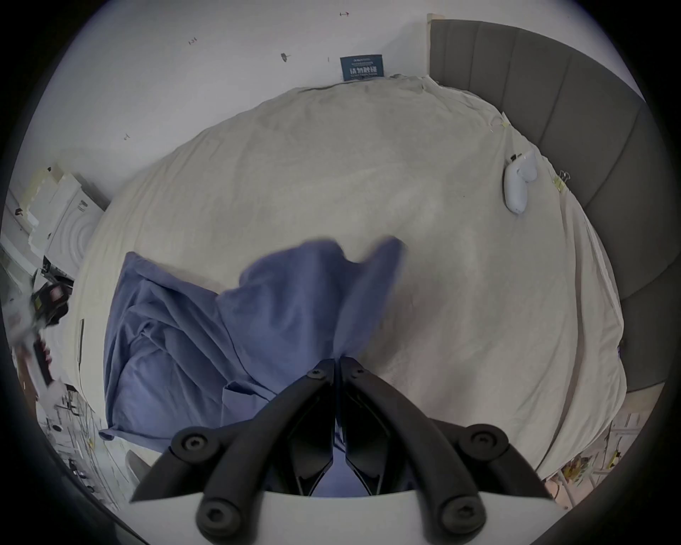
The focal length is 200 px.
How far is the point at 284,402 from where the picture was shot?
64 mm

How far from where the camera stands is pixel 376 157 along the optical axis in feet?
0.896

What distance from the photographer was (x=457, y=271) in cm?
18.7

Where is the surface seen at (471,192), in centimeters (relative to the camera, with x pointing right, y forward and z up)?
(17.4, 21.9, 10.8)

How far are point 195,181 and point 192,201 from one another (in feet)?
0.289

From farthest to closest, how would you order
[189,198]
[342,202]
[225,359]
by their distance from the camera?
1. [189,198]
2. [342,202]
3. [225,359]

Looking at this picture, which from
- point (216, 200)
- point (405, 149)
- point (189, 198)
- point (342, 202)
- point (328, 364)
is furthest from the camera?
point (189, 198)

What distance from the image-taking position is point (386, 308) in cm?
18.8

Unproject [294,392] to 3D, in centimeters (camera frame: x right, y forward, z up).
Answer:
(-1.9, 7.1, -4.8)

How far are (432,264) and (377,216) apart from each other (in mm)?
84

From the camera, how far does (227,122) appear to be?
0.584m

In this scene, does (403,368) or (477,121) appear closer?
(403,368)

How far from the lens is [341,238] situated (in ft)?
0.745

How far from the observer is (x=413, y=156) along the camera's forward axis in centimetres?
26.1

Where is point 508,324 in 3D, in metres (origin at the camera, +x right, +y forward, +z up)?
(0.173, 0.157, -0.053)

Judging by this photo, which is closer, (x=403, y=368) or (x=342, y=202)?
(x=403, y=368)

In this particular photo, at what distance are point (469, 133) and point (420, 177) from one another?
0.633ft

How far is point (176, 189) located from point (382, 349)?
0.595 metres

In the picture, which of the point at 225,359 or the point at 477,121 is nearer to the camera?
the point at 225,359

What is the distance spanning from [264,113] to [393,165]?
0.561m

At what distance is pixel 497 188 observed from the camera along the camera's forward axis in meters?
0.214

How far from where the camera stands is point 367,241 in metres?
0.219

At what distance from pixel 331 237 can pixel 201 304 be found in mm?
173
